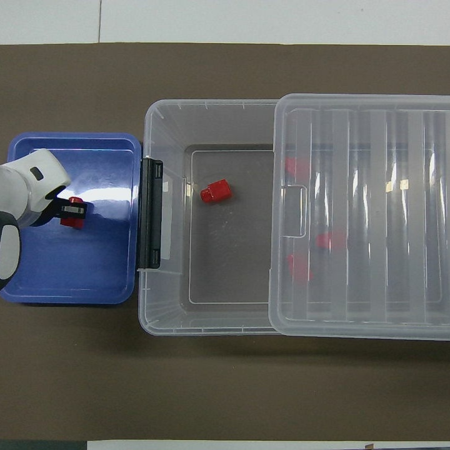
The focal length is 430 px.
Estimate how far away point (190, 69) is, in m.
0.89
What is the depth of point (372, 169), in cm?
69.1
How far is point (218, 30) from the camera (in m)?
0.91
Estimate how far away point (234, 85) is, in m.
0.89
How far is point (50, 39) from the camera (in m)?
0.91
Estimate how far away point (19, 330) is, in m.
0.84
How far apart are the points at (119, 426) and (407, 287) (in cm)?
59.7
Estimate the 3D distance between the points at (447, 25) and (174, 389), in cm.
92.5
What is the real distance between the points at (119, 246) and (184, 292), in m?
0.16
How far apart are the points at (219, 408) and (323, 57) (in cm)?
73.2
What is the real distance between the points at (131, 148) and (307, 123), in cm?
37.3
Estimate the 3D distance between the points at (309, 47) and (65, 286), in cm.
69.0
